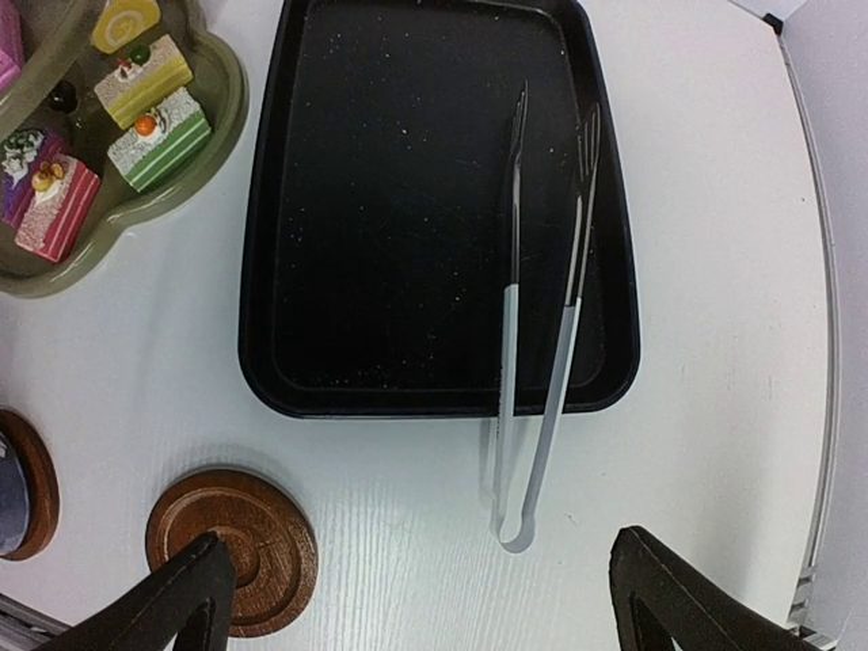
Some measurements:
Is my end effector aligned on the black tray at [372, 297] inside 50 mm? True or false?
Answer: True.
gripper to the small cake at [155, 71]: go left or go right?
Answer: It's left for the small cake at [155, 71].
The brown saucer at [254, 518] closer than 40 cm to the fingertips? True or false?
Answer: True.
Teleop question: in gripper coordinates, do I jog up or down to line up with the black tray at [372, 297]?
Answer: It's down in the gripper's frame.
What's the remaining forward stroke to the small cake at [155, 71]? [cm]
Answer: Still 23.8 cm.
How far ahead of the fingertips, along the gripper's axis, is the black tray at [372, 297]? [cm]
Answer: That'd be 19.8 cm.
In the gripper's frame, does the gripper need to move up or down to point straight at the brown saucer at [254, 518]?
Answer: You'd move down.
